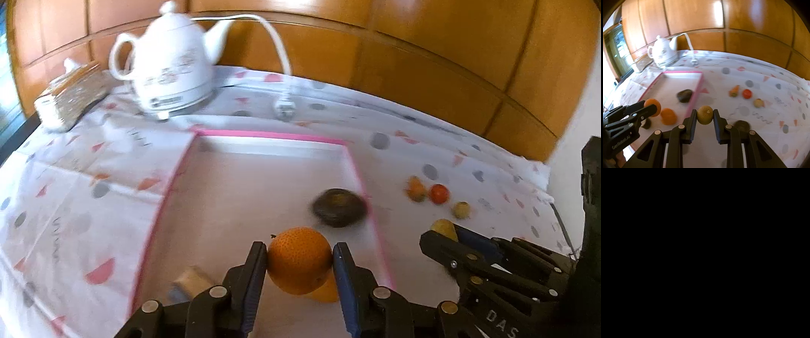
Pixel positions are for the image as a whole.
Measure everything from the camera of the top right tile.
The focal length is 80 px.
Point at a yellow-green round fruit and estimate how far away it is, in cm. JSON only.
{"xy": [704, 115], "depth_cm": 10.9}
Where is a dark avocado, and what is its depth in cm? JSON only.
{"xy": [684, 95], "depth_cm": 19.7}
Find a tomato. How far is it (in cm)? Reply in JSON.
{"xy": [746, 94], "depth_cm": 20.2}
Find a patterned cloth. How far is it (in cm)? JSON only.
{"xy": [770, 116], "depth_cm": 15.6}
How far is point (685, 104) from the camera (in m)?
0.210
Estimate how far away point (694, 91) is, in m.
0.199
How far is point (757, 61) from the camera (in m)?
0.325
